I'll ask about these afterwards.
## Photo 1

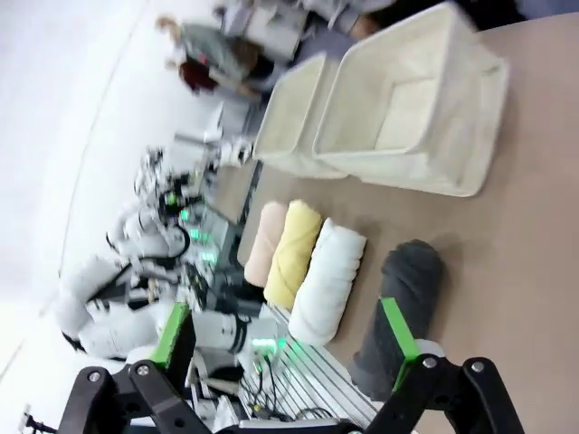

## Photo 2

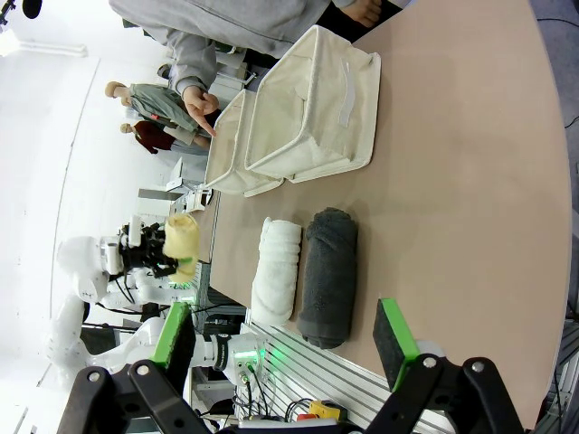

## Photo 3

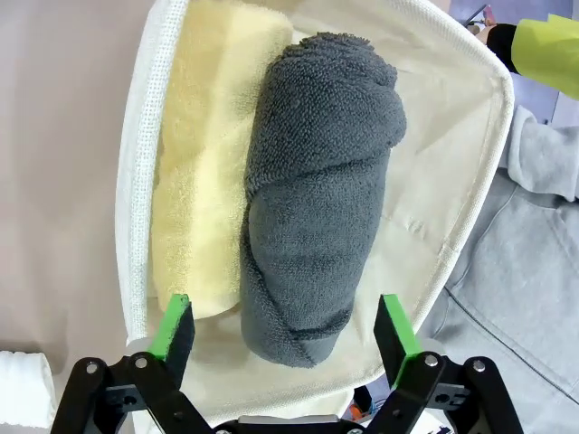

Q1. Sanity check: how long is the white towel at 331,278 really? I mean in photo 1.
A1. 20.9 cm

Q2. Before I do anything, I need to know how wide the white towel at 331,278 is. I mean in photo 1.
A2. 7.8 cm

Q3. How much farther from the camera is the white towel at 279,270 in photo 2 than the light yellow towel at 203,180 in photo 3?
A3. 44.9 cm

